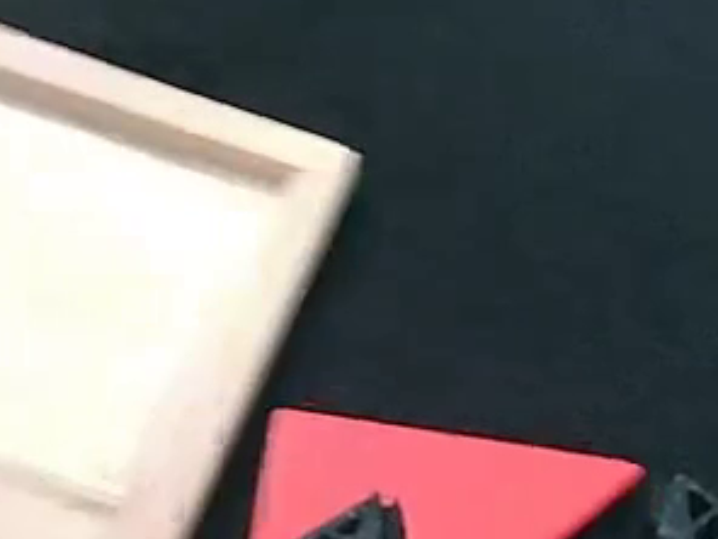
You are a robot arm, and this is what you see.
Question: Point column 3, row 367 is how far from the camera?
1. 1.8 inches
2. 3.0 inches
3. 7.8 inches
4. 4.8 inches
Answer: 3

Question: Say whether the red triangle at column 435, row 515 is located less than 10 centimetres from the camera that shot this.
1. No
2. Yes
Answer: 1

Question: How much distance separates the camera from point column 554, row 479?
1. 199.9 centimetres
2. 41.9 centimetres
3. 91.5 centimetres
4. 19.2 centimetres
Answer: 4

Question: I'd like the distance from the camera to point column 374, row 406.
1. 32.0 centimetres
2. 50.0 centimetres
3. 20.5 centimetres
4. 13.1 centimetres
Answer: 3

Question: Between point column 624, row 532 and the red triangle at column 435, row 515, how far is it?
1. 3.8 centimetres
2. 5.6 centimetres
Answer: 1

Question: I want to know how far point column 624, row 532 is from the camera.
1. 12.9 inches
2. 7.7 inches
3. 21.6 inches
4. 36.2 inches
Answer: 2

